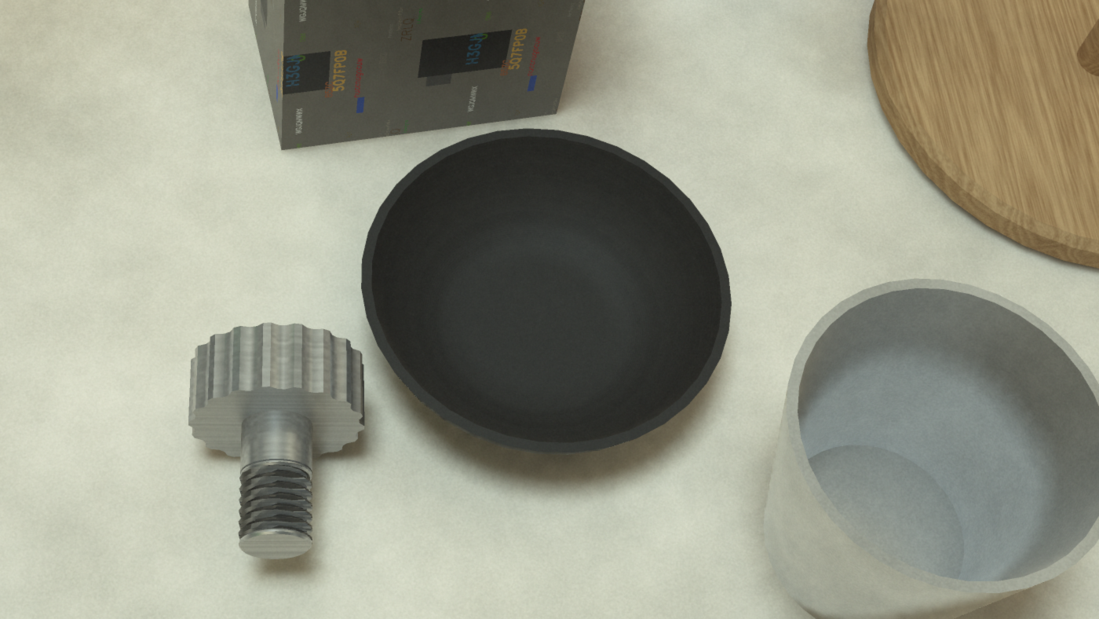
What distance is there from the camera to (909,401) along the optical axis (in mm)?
505

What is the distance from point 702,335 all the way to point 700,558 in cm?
6.5

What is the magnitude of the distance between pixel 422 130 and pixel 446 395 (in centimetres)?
10.1

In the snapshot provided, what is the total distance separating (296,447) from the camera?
1.523ft

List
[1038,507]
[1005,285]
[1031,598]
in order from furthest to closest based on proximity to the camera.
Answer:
[1005,285] → [1031,598] → [1038,507]

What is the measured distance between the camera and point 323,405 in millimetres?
466

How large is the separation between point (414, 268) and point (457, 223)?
0.071 ft

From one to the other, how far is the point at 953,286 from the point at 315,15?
0.638 ft

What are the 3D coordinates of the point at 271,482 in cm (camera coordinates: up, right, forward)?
(-4.6, -7.4, 45.9)

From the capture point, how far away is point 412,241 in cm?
52.1

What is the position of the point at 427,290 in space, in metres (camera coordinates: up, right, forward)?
(0.006, -0.037, 0.523)

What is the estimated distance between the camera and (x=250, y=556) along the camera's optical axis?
481mm

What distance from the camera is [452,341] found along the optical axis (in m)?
0.519

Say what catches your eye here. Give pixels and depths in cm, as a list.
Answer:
- bolt (276, 421): 46.5 cm

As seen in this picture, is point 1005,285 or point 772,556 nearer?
point 772,556

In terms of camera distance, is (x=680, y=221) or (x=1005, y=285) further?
(x=1005, y=285)

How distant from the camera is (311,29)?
0.498 meters

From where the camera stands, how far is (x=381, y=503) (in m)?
0.494
